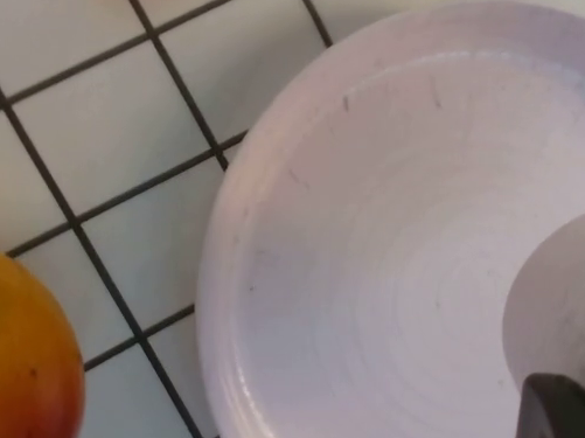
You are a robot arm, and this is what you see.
**Question:** What's the depth of the point at [133, 71] in this frame? [centimeters] A rough figure will do. Number only.
**Answer:** 22

**Question:** Could you estimate how far the point at [192, 283] is from the camera? [centimeters] A rough figure will do. Number only.
**Answer:** 22

**Question:** Camera distance of the point at [74, 76]? [centimeters] A rough figure will do. Number only.
**Answer:** 22

**Question:** From this vantage point, how far off is the point at [182, 12]? [centimeters] A rough figure will do. Number only.
**Answer:** 22

**Question:** Is the distance from the camera to the point at [9, 382] smaller than the distance from the camera to the point at [118, 258]?
**Answer:** yep

**Question:** how far away is the point at [101, 158] from the camera in this shot
[centimeters] A rough figure will do. Number only.
**Answer:** 22

**Question:** What's the 3D distance the point at [133, 71] to the point at [101, 158]? [centimeters] A rough figure will do. Number only.
**Answer:** 3

**Question:** The point at [74, 76] is how far from the point at [182, 12]? [centimeters] A rough figure will do. Number only.
**Answer:** 4

